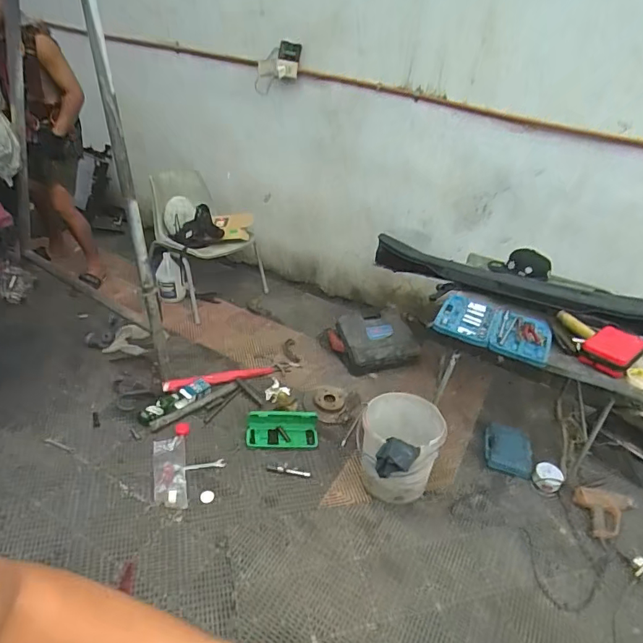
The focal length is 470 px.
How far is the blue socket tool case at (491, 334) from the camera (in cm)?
168.0
